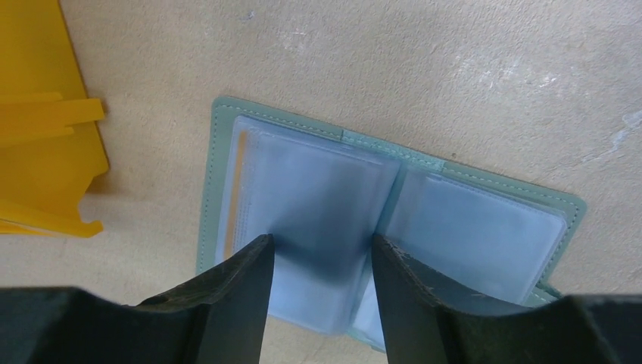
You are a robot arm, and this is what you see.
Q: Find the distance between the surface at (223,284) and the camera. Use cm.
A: Approx. 8.4 centimeters.
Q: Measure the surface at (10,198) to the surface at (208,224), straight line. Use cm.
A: Approx. 7.7 centimeters.
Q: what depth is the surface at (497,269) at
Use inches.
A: Approx. 5.6 inches.
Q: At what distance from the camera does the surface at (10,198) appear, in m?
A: Approx. 0.123 meters.
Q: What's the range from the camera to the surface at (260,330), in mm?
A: Approx. 113 millimeters.
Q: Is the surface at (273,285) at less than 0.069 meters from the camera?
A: No.
